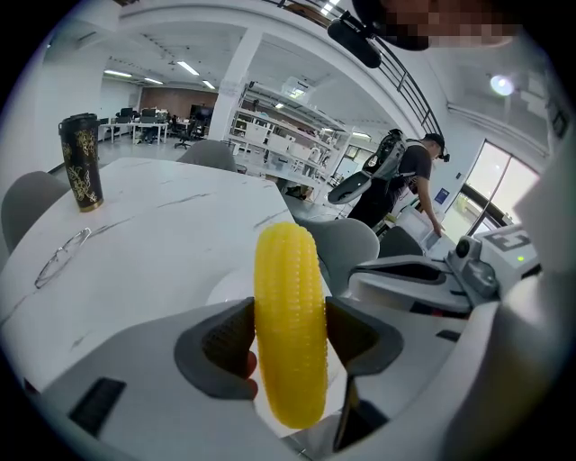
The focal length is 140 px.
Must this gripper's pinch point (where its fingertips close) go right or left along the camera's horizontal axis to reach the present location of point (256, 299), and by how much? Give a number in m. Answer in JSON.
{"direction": "left", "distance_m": 0.032}

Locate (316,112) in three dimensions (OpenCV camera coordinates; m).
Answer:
(0.446, -1.837, 1.690)

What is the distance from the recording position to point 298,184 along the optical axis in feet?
8.830

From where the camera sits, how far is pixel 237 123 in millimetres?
1720

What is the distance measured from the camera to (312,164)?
7.539 feet

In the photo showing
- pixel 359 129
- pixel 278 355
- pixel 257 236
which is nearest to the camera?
pixel 278 355

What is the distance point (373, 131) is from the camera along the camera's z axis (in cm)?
301.2

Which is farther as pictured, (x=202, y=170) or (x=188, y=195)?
(x=202, y=170)

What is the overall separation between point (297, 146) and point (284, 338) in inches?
95.16

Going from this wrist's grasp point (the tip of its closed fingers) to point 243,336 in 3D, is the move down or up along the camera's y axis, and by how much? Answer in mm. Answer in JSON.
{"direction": "down", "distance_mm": 25}

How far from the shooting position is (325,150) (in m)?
2.354

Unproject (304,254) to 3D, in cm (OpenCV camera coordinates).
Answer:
(1.3, 1.8, 10.1)

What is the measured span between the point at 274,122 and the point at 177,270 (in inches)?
89.51

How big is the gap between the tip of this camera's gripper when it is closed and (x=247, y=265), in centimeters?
13.2

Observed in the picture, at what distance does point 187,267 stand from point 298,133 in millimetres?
2382

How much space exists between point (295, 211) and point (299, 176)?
2.730ft

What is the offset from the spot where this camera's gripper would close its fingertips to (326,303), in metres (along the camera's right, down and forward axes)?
(0.023, 0.006, -0.011)

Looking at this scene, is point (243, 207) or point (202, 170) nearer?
point (243, 207)

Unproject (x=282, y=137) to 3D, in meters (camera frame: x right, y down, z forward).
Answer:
(-0.088, -1.500, 1.936)

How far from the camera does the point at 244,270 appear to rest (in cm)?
20.8

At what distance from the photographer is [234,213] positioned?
31.0cm

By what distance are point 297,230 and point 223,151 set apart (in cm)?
85.4

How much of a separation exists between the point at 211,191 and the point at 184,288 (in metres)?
0.285

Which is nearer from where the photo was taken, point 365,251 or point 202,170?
point 202,170

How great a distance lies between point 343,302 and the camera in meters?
0.090

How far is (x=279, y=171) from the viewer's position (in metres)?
2.393

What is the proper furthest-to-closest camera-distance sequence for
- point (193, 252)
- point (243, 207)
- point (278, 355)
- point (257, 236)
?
point (243, 207)
point (257, 236)
point (193, 252)
point (278, 355)
